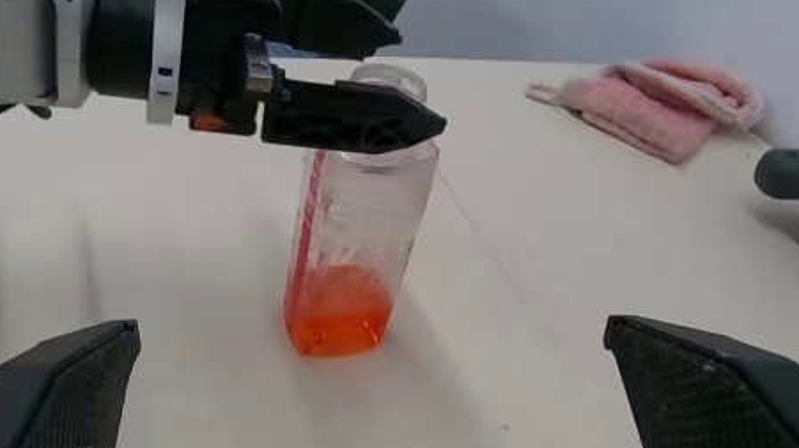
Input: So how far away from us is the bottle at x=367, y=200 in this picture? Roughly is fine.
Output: 31 centimeters.
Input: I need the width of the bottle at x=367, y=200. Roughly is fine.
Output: 6 centimeters.
